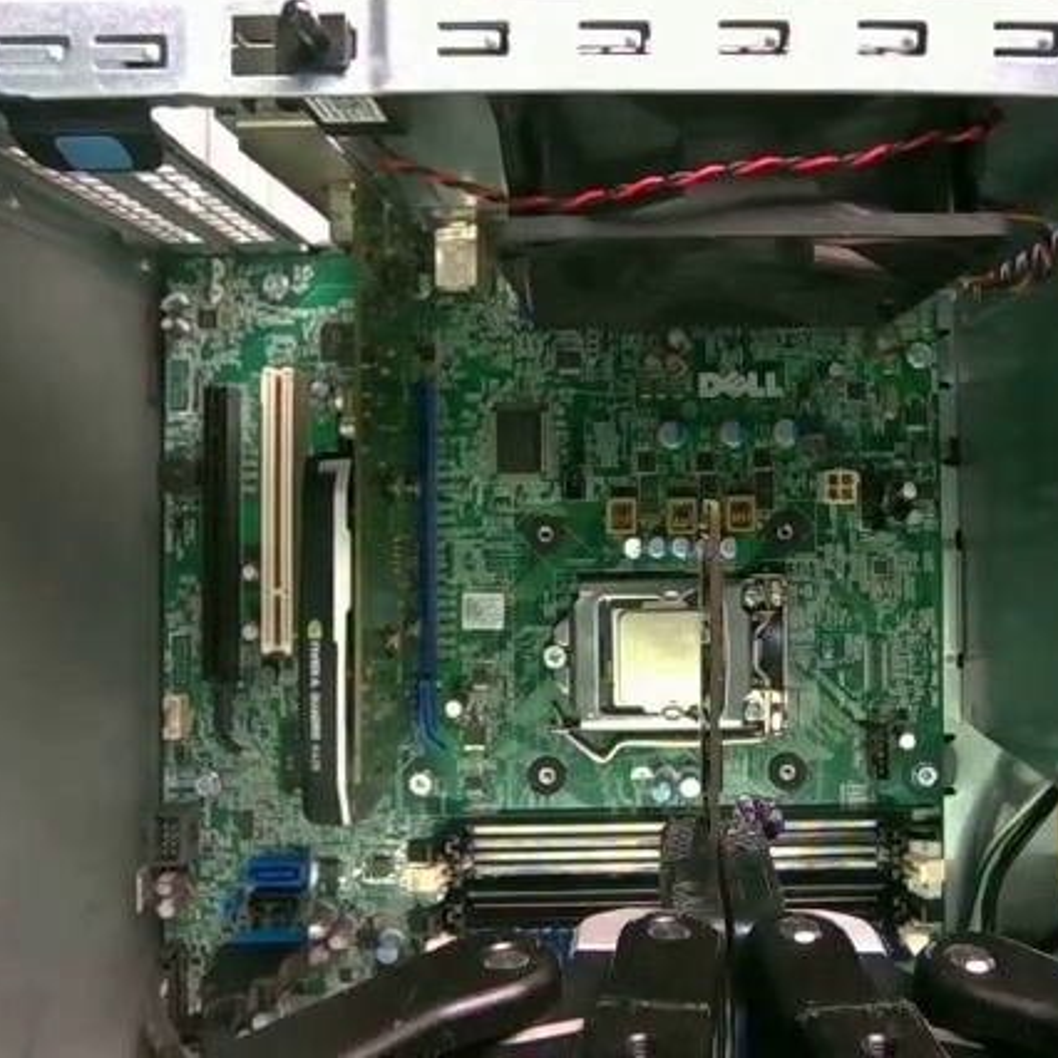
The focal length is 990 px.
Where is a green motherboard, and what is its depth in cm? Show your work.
Location: (443, 505)
Edge pixels: (165, 607), (937, 607)
Size in pixels = 937 - 165 = 772 px
Actual size ≈ 24.2 cm
Distance from the camera = focal length · actual size / size in pixels = 990 · 24.2 / 772 = 31.0 cm
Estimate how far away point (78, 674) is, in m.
0.266
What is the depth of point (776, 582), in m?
0.306
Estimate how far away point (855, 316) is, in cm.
25.2
